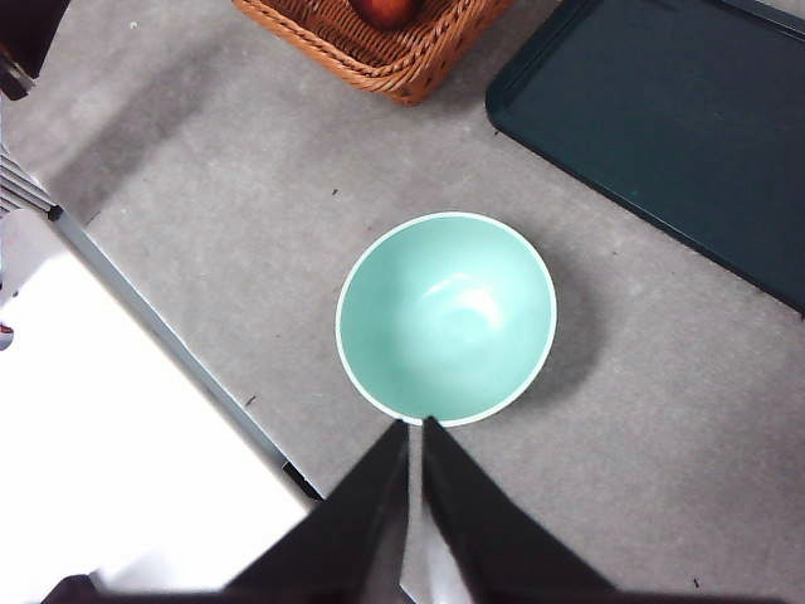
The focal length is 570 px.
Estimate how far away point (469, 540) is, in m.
0.07
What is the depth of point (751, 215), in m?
0.33
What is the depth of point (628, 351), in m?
0.33
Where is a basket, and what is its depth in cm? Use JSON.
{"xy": [404, 63], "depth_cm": 35.5}
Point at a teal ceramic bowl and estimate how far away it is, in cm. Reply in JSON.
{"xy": [445, 315], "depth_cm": 36.1}
